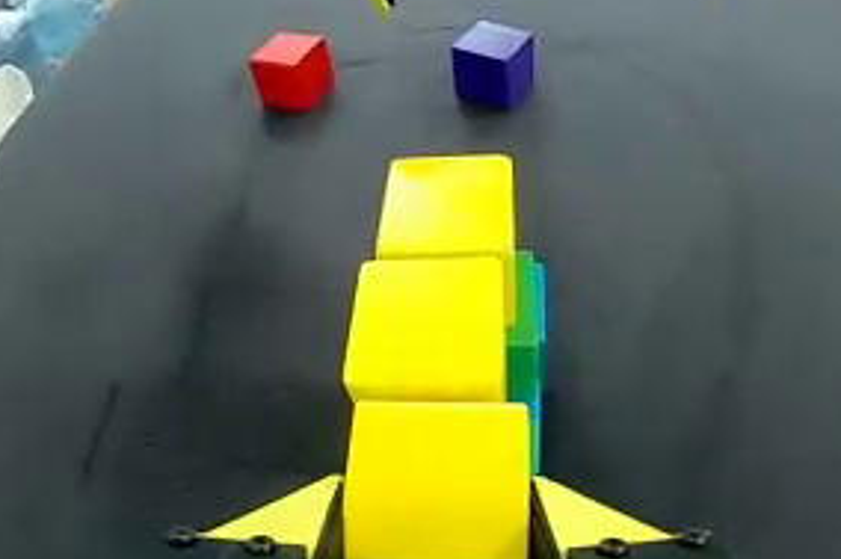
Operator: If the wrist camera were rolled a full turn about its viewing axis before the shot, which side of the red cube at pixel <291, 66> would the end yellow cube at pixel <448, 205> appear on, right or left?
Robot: right
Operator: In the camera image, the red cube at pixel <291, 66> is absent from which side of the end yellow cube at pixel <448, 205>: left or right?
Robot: right
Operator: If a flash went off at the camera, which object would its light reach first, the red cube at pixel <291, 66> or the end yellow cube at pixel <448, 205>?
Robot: the end yellow cube
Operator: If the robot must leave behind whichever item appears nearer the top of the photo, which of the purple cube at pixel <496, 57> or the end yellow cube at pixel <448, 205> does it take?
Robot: the end yellow cube
